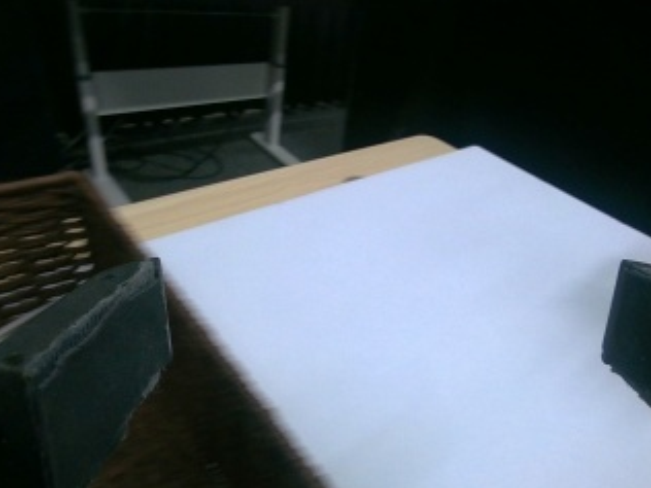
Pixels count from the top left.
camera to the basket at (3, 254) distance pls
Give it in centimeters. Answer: 29.1
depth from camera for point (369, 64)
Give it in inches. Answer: 65.7
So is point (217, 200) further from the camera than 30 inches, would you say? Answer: No.
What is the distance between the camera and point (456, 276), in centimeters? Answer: 45.9
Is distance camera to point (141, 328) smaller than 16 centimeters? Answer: Yes.
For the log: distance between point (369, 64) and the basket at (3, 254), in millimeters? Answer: 1579
